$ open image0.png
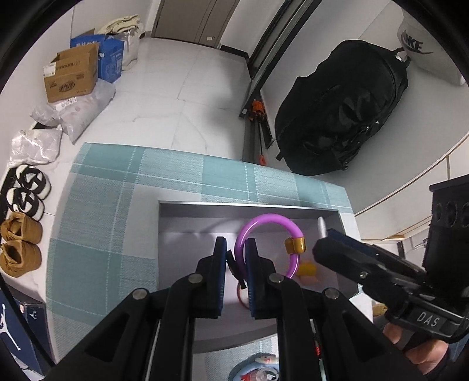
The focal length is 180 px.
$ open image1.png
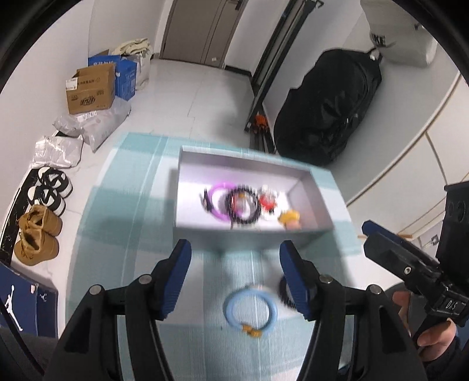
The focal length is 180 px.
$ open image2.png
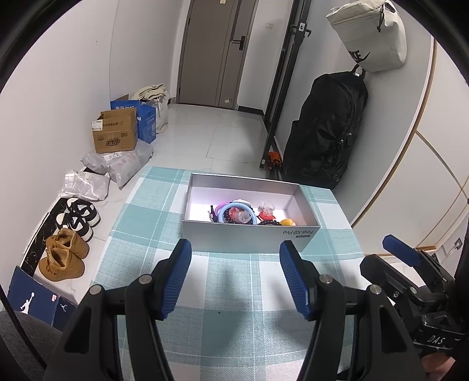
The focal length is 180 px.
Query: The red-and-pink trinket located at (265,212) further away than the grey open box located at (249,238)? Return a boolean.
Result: True
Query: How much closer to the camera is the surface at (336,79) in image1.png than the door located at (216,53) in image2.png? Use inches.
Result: 54.6
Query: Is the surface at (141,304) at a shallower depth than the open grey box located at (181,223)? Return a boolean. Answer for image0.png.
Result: True
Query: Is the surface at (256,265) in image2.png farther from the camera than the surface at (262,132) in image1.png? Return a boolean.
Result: False
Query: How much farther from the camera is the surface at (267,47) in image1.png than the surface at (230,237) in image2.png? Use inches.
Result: 47.9
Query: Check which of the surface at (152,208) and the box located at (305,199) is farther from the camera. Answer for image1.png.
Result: box located at (305,199)
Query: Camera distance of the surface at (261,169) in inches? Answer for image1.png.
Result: 9.2
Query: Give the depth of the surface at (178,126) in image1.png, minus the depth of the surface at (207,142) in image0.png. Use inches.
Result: 5.8
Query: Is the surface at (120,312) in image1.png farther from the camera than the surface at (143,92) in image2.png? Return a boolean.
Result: False
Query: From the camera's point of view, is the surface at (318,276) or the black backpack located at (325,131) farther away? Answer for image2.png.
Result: black backpack located at (325,131)
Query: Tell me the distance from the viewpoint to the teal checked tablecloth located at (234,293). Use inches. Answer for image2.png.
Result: 8.0
